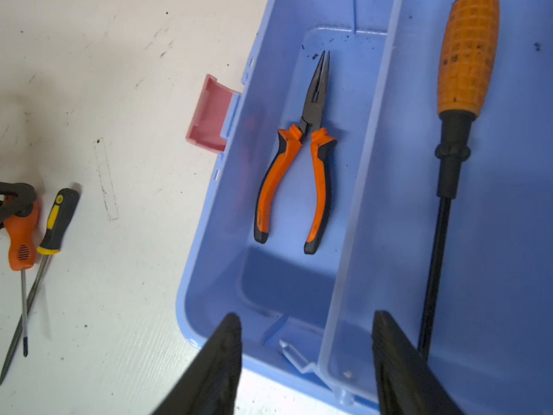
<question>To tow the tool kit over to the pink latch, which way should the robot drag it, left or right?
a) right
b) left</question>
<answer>b) left</answer>
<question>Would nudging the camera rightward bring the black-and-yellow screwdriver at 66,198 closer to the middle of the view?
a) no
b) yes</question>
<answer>a) no</answer>
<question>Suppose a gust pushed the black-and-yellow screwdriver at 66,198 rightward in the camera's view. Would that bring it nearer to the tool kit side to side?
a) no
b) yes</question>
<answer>b) yes</answer>
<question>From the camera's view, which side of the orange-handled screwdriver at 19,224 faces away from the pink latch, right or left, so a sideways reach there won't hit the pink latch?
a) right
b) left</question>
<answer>b) left</answer>
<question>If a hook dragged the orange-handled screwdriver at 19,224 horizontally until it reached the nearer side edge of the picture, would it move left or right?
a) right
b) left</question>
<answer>b) left</answer>
